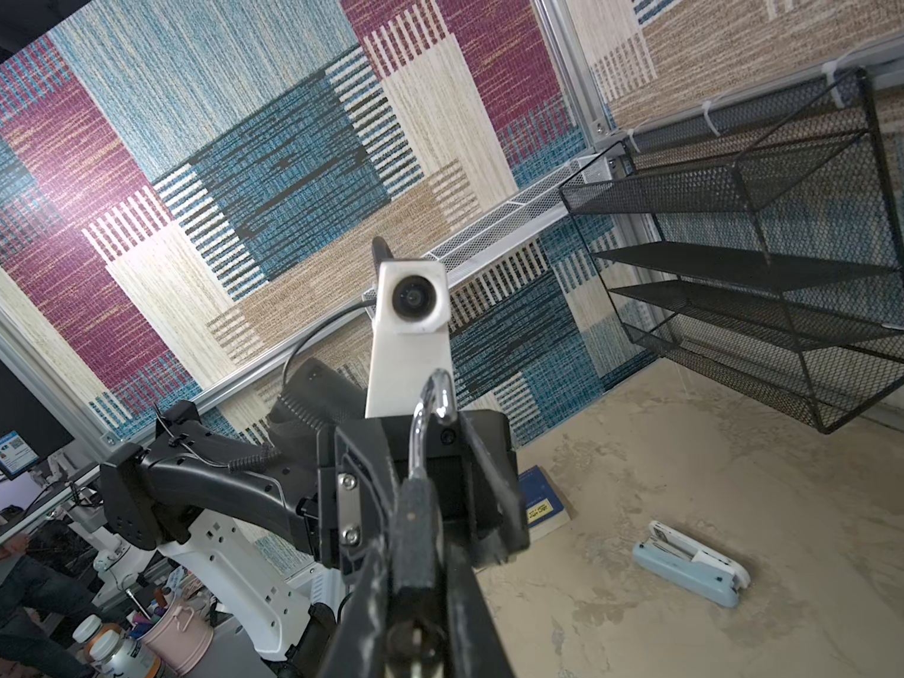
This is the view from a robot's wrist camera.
Question: A tight bounding box around the black padlock must grow to also include the stapler. Which side edge has to be pushed outward, the right or left one?
(1) right
(2) left
Answer: 1

Question: Looking from the camera, where would a wedge on the black padlock stop it from drifting sideways into the stapler, right or left?
(1) right
(2) left
Answer: 1

Question: If someone wrongly assumed the stapler and the black padlock were equally far from the camera, would they overestimate or underestimate how big the stapler is compared with the black padlock?
(1) overestimate
(2) underestimate
Answer: 2

Question: If depth keying removed only the more distant of the black padlock and the stapler, would the stapler disappear from the picture?
(1) yes
(2) no
Answer: 1

